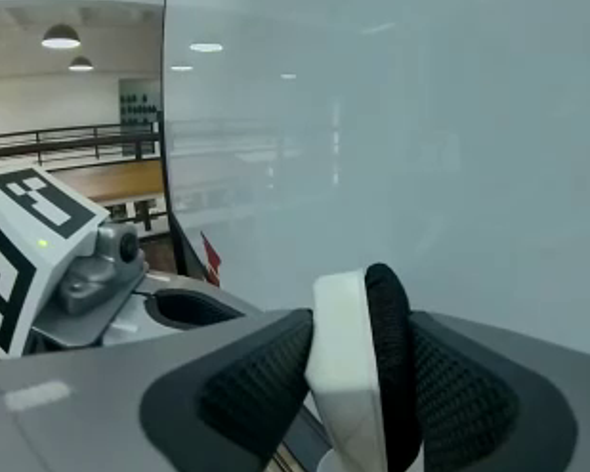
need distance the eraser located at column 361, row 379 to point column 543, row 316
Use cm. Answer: ~8.4 cm.
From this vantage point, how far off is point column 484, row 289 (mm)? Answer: ~124 mm.
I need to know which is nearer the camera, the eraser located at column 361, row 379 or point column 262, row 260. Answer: The eraser located at column 361, row 379.
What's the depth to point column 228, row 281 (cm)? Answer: ~55.6 cm.
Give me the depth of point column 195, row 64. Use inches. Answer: ~18.9 in.
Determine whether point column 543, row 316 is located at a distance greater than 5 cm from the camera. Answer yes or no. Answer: Yes.
